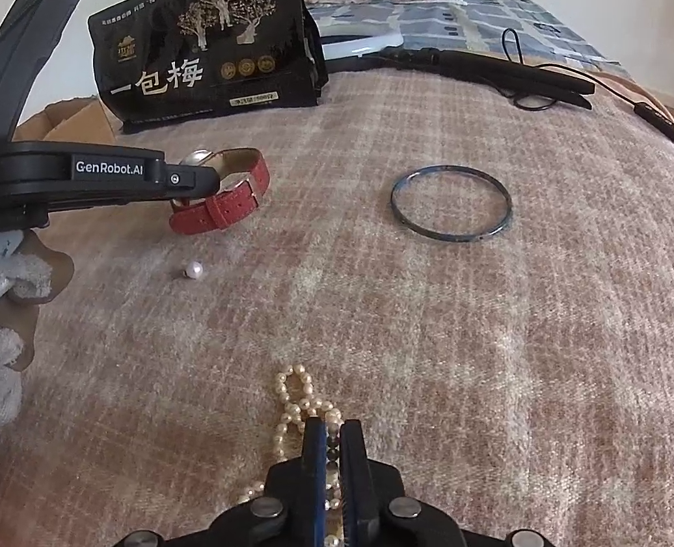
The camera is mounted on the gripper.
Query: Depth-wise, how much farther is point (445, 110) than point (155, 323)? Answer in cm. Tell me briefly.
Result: Around 13.1 cm deeper.
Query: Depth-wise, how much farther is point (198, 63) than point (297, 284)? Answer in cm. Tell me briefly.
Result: Around 14.5 cm deeper.
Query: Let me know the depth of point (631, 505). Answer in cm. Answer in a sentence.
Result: It's roughly 9.9 cm from the lens.
